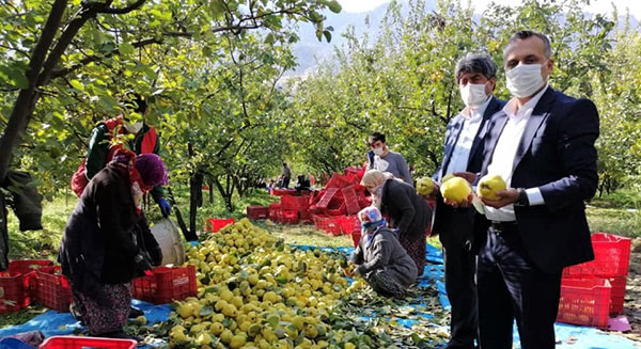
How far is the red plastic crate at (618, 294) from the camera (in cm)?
438.3
